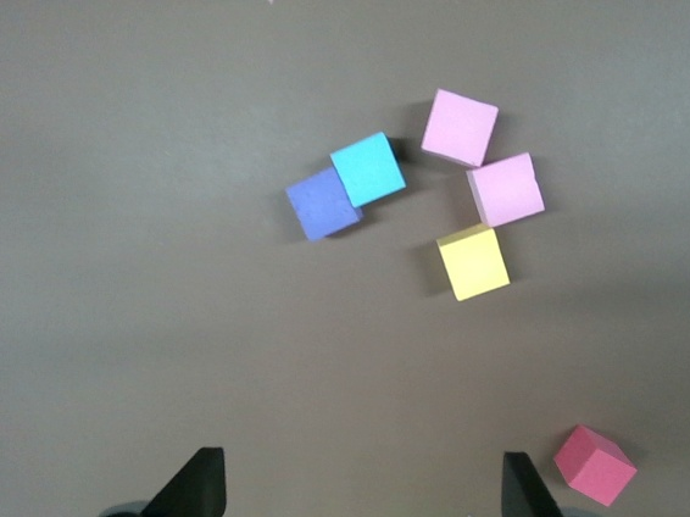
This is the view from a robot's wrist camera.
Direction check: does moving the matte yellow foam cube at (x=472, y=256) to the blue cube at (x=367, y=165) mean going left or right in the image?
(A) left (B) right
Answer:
(A) left
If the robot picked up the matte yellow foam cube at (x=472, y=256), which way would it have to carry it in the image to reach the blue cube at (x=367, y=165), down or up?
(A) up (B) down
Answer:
(A) up
